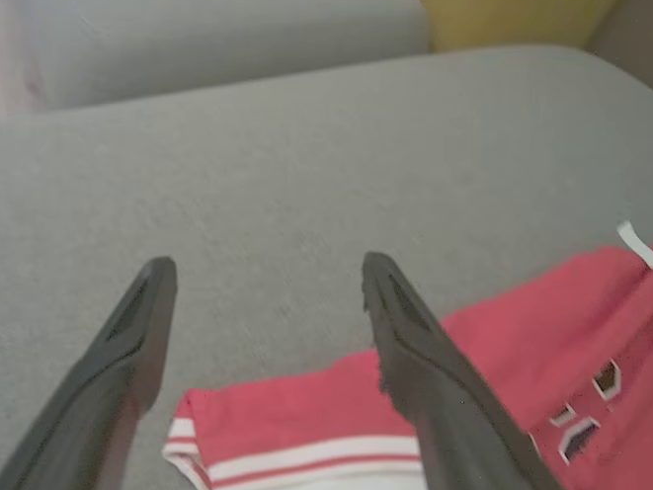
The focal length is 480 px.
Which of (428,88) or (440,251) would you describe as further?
(428,88)

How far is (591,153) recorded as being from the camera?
1.671 ft

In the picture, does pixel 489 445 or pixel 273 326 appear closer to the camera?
pixel 489 445

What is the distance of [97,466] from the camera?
0.06 m

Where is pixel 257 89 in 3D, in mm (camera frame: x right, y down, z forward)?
(-69, -155, 471)

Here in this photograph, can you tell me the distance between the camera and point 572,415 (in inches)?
12.42

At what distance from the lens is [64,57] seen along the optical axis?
1.846ft

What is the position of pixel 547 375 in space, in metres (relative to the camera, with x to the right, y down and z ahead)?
(0.135, 0.080, 0.316)

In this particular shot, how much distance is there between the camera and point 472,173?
43.4 centimetres

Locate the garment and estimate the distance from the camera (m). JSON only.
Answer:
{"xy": [623, 346], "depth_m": 0.335}

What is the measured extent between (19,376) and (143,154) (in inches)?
7.49

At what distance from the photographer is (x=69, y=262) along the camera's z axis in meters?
0.29

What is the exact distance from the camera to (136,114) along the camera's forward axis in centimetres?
40.2

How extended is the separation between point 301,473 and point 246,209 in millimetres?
181

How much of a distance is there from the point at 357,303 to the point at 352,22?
518 millimetres

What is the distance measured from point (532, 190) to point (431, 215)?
0.12m

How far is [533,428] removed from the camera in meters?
0.30

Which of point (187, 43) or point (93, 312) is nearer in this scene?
point (93, 312)
